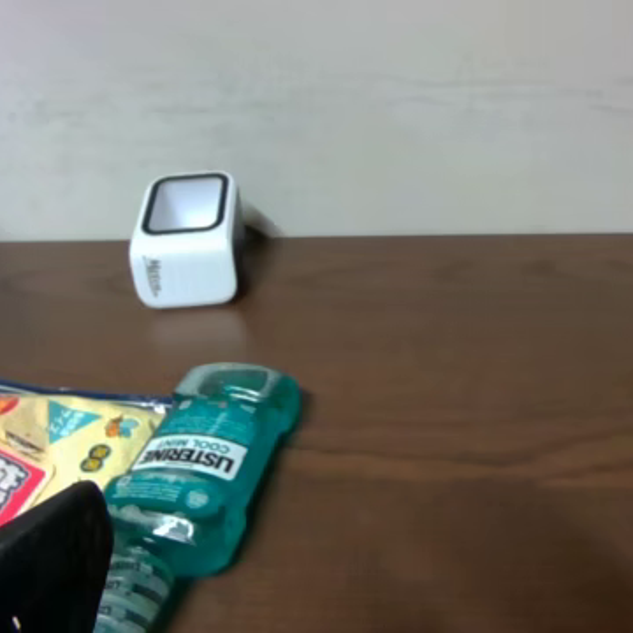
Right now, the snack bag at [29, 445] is eleven inches from the gripper tips.
